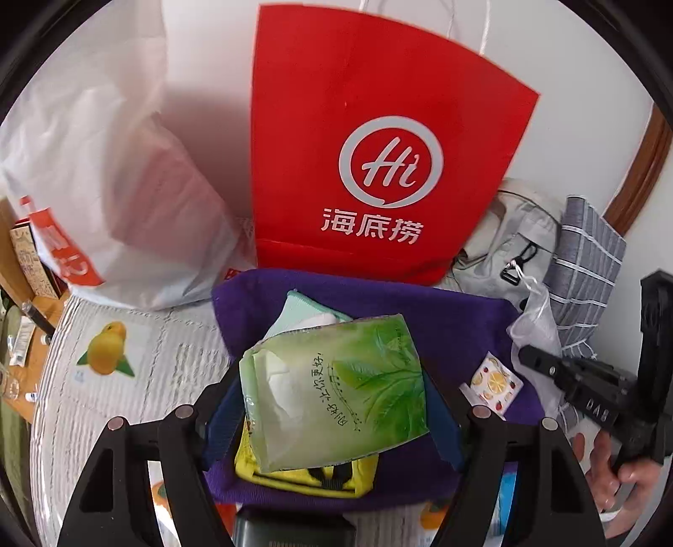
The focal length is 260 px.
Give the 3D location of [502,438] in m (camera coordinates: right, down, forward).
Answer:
(0.051, 0.044, 0.056)

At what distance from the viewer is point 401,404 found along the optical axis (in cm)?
9.0

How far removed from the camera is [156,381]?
194 millimetres

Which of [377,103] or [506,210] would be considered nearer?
[377,103]

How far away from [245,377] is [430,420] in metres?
0.073

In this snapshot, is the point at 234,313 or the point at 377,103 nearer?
the point at 377,103

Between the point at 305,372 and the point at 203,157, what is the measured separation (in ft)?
0.988

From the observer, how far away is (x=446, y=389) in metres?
0.084

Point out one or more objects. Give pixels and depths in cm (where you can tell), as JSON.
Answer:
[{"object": "fruit-print packet", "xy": [496, 381], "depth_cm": 24.0}, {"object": "white plastic bag", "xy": [105, 168]}, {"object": "mint cuff", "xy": [309, 316], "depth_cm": 22.3}, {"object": "red paper bag", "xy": [379, 126], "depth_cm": 15.7}, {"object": "green tissue pack", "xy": [337, 379], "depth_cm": 9.1}, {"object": "purple towel", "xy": [442, 320], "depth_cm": 28.5}]

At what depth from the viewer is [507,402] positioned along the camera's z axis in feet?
0.745

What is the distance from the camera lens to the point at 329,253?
264 mm

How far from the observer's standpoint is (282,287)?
24.7 cm

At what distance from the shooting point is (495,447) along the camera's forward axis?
0.054 meters

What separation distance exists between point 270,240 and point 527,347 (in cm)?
26.3

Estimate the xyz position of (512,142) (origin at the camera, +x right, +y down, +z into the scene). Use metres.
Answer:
(0.155, -0.129, 0.154)

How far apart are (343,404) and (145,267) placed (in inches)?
7.21

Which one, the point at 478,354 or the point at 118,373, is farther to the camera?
the point at 478,354

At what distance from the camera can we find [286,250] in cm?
26.4
